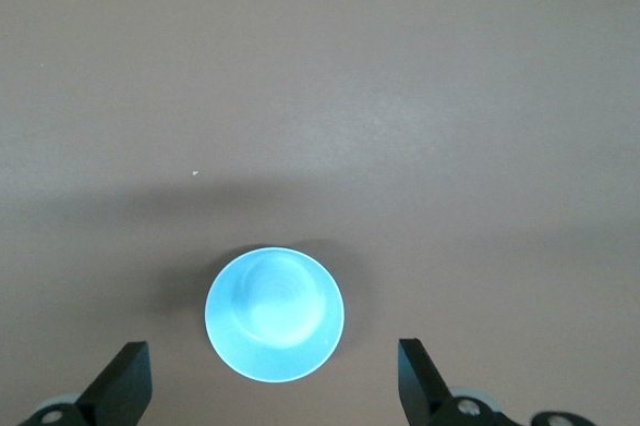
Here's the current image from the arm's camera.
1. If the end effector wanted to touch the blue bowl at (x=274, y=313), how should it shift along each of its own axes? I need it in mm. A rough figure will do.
left by 14 mm, down by 78 mm, forward by 227 mm
